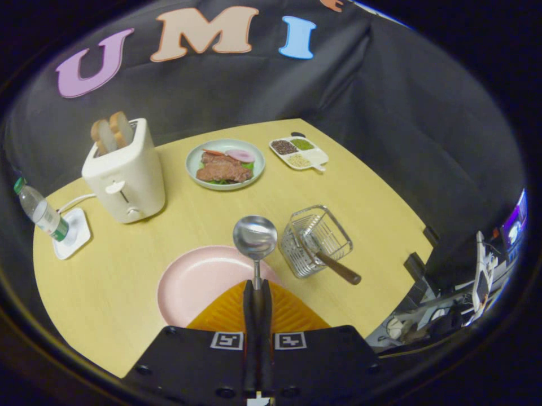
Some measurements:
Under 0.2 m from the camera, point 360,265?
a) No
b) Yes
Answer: a
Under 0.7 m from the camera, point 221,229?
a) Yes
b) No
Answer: a
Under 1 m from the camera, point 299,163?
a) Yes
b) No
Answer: a
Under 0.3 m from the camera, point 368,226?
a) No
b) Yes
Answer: a
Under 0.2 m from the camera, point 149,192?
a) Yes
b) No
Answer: b
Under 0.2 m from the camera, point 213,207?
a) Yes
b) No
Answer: b
